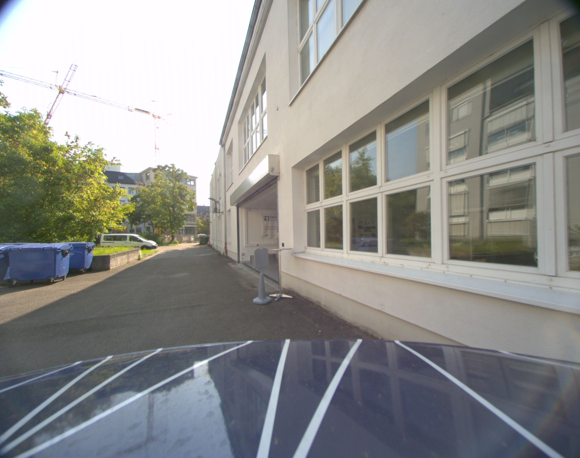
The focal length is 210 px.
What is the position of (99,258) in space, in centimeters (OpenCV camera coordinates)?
(-863, 136, 953)

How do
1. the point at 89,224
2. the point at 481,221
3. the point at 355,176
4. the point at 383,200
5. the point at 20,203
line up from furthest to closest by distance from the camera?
1. the point at 89,224
2. the point at 20,203
3. the point at 481,221
4. the point at 355,176
5. the point at 383,200

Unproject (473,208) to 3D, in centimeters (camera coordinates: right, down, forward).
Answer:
(651, -71, 761)

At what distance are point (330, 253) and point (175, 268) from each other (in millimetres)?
8674

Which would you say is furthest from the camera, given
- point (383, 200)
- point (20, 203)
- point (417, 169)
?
point (20, 203)

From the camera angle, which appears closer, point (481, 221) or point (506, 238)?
point (506, 238)

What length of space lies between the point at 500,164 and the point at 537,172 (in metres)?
3.53

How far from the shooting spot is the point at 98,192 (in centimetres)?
1354

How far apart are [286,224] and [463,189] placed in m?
3.78

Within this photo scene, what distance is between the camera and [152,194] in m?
38.7

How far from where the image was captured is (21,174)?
9100 mm

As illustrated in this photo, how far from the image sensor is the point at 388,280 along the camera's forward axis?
2.90 m

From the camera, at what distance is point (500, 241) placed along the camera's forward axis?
22.9ft

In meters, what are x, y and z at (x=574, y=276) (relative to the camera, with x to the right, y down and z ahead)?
(2.02, 0.34, 1.52)

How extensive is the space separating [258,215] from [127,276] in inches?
264

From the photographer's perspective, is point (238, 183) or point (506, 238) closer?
point (506, 238)

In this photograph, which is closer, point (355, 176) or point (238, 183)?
point (355, 176)

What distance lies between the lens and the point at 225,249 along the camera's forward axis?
15618 mm

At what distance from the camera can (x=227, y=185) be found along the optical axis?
15.4m

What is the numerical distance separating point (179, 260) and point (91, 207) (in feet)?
18.3

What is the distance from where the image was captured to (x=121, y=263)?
11.3 metres

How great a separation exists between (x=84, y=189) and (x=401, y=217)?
52.7 feet

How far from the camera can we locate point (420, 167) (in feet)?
14.1
